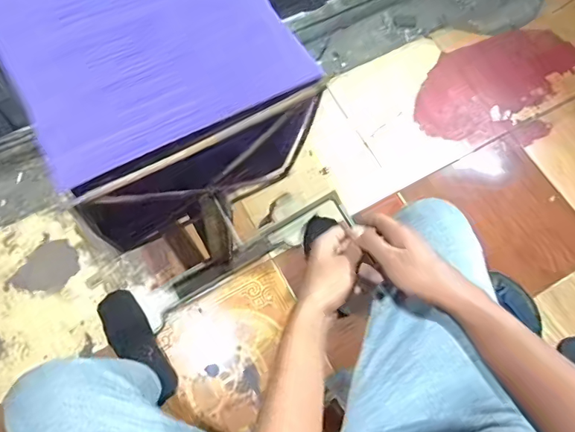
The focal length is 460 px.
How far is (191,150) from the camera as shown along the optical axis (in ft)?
2.009

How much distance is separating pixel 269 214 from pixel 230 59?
67.7 centimetres

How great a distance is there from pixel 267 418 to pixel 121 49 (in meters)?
0.459

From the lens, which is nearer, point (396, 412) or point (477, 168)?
point (396, 412)

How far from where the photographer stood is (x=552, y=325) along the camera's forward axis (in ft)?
3.823

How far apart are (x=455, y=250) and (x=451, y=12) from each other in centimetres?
112.3

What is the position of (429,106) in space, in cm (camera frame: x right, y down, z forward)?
(42.2, -33.2, 137.1)

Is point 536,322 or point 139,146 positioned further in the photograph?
point 536,322

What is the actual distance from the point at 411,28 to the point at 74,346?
4.378 feet

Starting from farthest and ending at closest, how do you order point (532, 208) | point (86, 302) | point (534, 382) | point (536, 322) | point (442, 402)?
1. point (532, 208)
2. point (86, 302)
3. point (536, 322)
4. point (442, 402)
5. point (534, 382)

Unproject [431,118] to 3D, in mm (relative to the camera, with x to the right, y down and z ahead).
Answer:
(424, -294, 1361)

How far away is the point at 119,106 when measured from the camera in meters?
0.564

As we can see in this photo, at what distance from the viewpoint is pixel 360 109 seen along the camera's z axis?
4.294ft

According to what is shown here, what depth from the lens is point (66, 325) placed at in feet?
3.601

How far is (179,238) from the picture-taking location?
114.2cm

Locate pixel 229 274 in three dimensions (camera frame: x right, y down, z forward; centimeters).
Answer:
(-14.9, 14.3, 115.8)

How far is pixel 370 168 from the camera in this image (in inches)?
51.55

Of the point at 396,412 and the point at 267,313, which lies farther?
the point at 267,313

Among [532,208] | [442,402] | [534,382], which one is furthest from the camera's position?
[532,208]

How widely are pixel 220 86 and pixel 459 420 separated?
49.3 cm

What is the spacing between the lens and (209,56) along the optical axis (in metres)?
0.582

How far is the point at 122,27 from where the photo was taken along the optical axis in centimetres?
55.0

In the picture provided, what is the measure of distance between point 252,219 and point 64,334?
53.5 centimetres
